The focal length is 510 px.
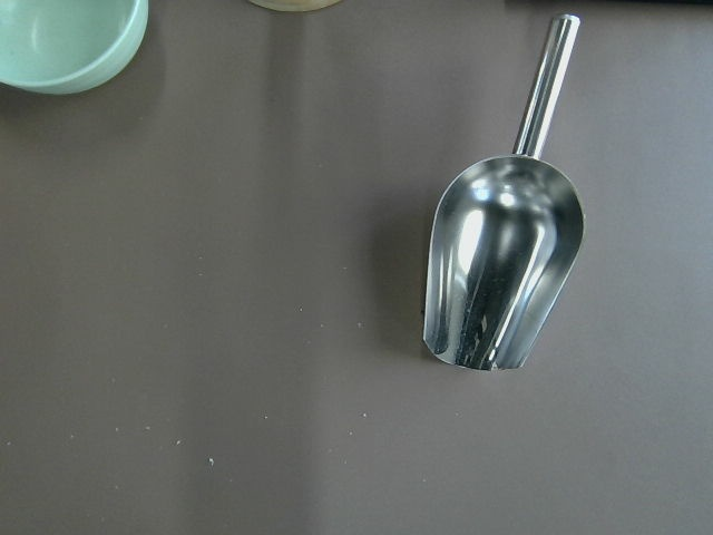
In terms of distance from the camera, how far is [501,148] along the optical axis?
1.233ft

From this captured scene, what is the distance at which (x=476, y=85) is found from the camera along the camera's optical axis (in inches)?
14.94

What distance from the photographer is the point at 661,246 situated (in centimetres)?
36.7

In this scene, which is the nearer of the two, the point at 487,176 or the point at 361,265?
the point at 487,176

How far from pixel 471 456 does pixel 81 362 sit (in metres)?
0.285

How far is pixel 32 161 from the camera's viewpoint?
1.255 ft

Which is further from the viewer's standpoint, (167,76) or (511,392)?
(167,76)

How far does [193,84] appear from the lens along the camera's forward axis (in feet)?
1.261

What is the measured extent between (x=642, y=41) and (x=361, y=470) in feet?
1.223

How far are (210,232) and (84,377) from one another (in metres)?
0.137

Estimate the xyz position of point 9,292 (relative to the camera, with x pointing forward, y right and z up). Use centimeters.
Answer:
(37.5, -25.4, -2.0)

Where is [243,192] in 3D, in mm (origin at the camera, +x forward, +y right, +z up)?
(377, -84, 54)

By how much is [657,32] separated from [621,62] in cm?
3.7

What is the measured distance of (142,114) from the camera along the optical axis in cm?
38.3

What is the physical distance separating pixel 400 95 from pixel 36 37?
27.2 centimetres

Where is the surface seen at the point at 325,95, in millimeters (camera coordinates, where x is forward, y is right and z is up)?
(382, -24, 126)

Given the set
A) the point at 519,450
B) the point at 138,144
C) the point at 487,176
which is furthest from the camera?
the point at 138,144

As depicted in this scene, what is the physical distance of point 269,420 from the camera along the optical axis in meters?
0.363

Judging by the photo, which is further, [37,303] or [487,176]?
[37,303]

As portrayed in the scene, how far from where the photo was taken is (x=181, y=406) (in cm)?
36.6

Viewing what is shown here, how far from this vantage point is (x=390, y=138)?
1.240 ft

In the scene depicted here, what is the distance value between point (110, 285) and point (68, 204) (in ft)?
0.226

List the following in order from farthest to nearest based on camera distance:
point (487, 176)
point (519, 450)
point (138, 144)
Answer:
point (138, 144) → point (519, 450) → point (487, 176)
